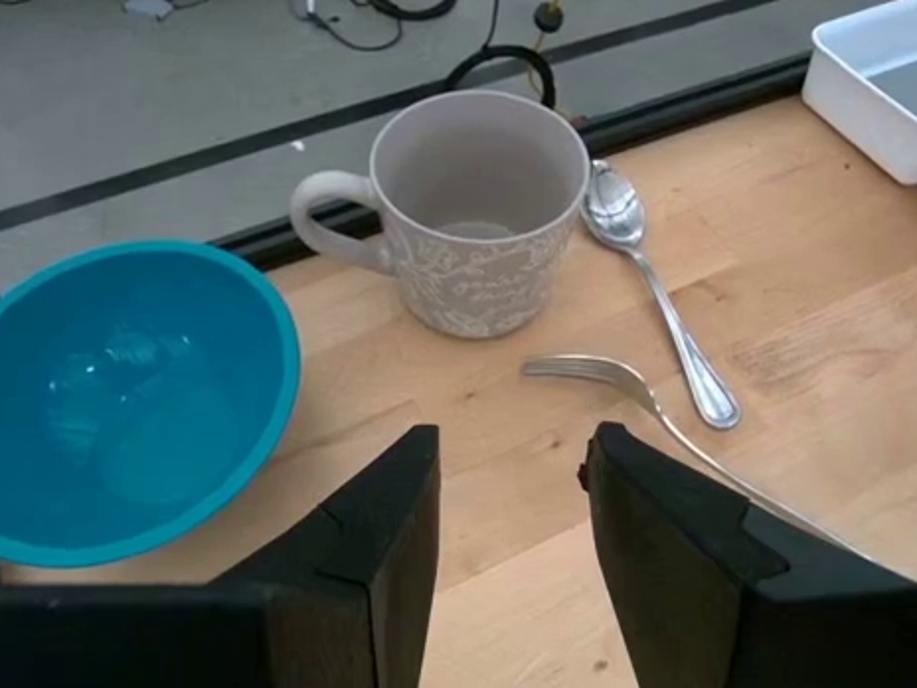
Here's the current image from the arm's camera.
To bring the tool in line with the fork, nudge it right.
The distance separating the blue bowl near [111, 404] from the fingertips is 273 mm.
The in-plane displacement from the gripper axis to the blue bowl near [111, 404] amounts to 179 mm left and 79 mm down.
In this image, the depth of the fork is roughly 341 mm.
